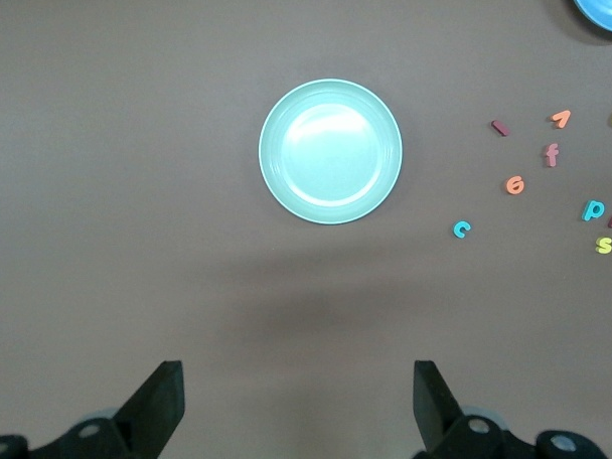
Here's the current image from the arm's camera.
The blue plate at (331, 139), left or right of the fingertips, and how much?
A) 2.0 cm to the right B) 2.0 cm to the left

A

camera view, up or down, to get the fingers pointed at the blue plate at (331, 139)
A) down B) up

B

How far forward along the tool axis does the blue plate at (331, 139) sit relative to the gripper's fingertips?
A) 111.1 cm B) 56.5 cm C) 40.3 cm D) 79.2 cm

C

